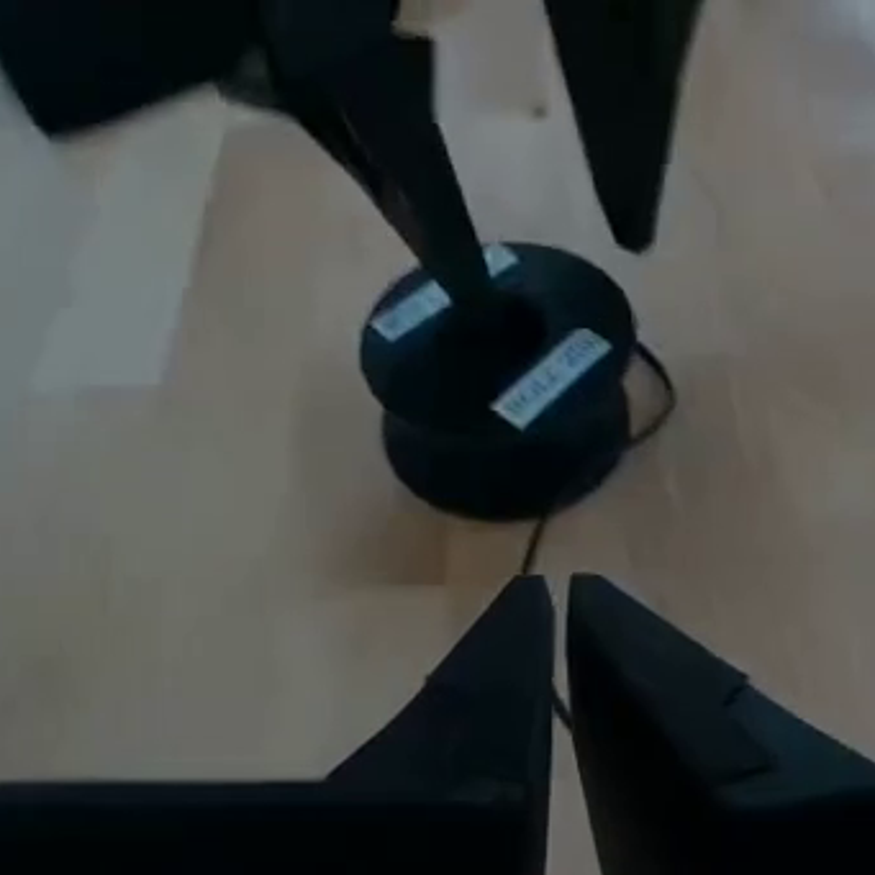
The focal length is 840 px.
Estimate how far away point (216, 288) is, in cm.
27.5
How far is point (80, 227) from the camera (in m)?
0.30
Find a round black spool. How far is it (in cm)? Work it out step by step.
Location: (488, 470)
Edges: (384, 419), (631, 349)
Size in pixels = sqrt((631 - 384)^2 + (419 - 349)^2) = 257 px
Actual size ≈ 6.0 cm
Depth = focal length * actual size / size in pixels = 840 * 6.0 / 257 = 19.6 cm
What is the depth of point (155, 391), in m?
0.25
